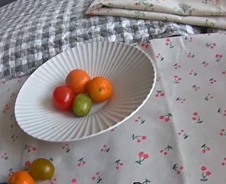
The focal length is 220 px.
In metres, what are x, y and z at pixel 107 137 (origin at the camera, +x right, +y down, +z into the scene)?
(-0.006, 0.060, 0.289)

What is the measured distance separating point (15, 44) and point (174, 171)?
415 mm

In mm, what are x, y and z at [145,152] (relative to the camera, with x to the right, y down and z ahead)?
(40, 71, 260)

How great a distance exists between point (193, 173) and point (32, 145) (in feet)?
0.736

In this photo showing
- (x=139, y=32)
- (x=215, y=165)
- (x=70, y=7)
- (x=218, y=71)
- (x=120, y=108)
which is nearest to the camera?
(x=215, y=165)

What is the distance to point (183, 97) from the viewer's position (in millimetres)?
313

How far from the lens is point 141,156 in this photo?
0.256 metres

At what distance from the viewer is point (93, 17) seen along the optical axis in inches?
18.20

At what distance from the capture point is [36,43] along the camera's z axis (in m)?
0.451

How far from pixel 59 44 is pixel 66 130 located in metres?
0.223

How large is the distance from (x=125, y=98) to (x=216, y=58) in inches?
6.94

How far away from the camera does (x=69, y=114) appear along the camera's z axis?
1.062 ft

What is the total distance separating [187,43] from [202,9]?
0.326ft

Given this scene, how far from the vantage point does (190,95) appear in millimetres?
312

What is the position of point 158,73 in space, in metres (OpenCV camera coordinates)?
(0.076, -0.031, 0.362)

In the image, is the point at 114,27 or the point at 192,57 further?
the point at 114,27

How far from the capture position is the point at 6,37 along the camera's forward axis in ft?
1.592

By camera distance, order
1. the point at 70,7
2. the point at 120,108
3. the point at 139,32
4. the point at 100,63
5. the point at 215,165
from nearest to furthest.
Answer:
the point at 215,165
the point at 120,108
the point at 100,63
the point at 139,32
the point at 70,7

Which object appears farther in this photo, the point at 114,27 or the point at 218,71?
the point at 114,27

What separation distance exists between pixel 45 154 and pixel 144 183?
0.143m

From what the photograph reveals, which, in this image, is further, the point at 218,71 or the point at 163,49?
the point at 163,49

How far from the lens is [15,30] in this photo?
505 millimetres

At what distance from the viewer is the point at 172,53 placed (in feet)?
1.241
